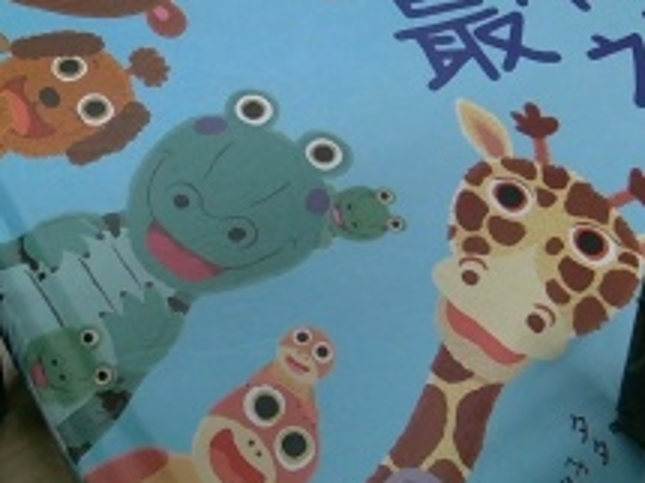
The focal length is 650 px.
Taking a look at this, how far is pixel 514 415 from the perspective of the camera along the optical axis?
93mm

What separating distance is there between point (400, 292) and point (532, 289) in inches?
0.80

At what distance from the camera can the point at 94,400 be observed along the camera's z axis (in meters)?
0.083

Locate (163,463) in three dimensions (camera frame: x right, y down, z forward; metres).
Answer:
(-0.021, 0.029, 0.082)

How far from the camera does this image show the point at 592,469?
9.2 centimetres

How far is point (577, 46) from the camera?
5.04 inches

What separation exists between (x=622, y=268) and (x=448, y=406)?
0.037 m

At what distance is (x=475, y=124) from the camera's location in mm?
112

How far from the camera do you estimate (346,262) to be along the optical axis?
97 millimetres

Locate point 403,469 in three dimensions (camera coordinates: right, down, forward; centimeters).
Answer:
(1.1, 3.0, 8.7)

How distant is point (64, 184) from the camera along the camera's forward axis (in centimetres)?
9.4

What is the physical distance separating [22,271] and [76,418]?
0.022 m

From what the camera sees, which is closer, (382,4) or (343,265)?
(343,265)

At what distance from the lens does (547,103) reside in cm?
11.8

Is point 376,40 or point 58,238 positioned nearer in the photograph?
point 58,238

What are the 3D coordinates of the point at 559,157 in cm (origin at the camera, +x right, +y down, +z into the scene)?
(3.9, -1.4, 11.2)

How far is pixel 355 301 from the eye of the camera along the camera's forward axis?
9.5 centimetres

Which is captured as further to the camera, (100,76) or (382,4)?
(382,4)

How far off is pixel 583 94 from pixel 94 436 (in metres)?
0.100

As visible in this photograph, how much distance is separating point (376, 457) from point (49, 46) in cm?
8.2

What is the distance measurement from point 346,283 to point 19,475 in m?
0.052
